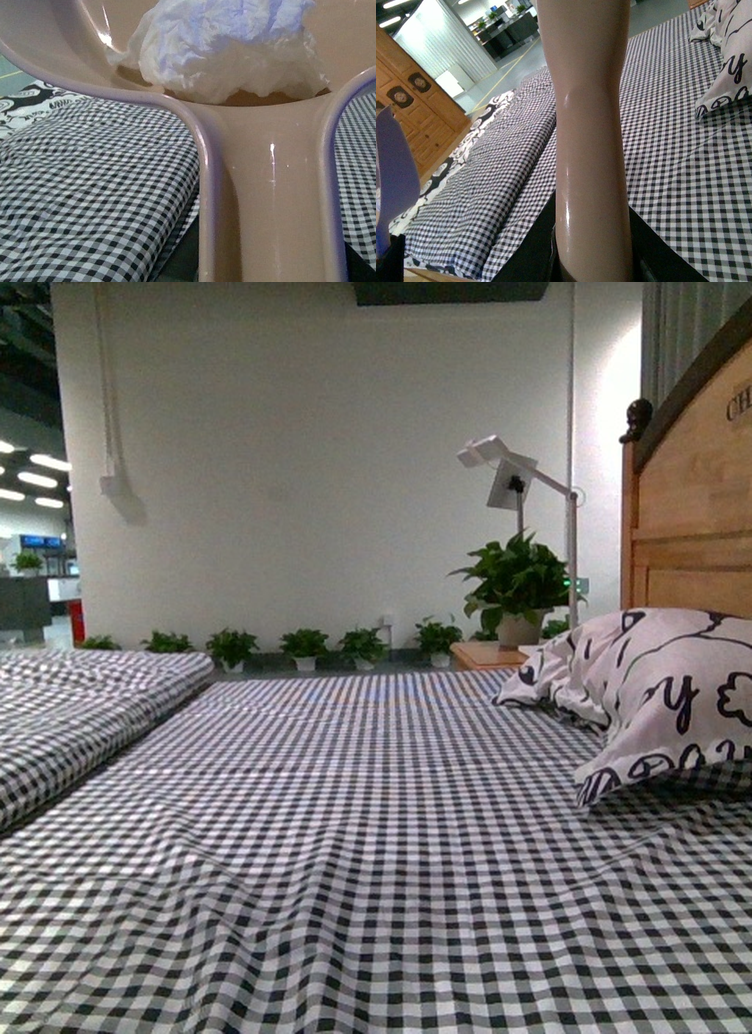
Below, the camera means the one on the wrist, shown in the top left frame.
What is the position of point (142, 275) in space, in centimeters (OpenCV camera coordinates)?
(-6.2, 18.4, 49.9)

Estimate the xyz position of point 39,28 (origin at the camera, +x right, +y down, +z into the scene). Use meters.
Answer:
(-0.064, -0.049, 0.162)

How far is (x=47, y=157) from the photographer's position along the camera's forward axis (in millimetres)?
785

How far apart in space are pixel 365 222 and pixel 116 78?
59.7 cm

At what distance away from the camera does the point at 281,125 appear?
0.091 metres

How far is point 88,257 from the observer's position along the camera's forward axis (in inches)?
19.24

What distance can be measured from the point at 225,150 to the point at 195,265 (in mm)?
29

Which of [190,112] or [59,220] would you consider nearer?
[190,112]

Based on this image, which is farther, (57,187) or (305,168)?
(57,187)

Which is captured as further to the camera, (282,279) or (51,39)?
(51,39)

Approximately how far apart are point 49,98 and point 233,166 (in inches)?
59.32

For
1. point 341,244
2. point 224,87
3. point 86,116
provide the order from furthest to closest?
1. point 86,116
2. point 224,87
3. point 341,244

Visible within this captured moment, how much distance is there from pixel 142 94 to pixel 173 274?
0.146ft

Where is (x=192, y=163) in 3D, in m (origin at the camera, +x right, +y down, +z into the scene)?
(0.012, 0.047, 0.759)

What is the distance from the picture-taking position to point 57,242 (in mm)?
524

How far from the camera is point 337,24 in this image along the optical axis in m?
0.147

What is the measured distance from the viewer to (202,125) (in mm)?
81

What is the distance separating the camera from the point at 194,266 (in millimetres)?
75

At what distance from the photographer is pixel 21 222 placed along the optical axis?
1.888ft

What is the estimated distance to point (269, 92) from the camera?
0.417 feet

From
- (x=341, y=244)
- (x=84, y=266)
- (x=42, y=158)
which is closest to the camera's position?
(x=341, y=244)

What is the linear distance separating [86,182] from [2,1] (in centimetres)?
55.6

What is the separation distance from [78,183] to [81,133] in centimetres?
27.6
